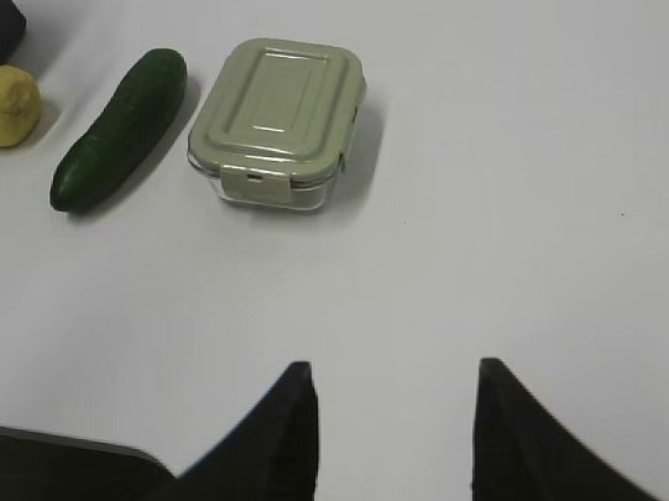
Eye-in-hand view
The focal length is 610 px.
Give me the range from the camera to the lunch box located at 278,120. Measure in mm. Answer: 415 millimeters, roughly.
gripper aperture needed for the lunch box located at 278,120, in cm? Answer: Probably around 10.6 centimeters.
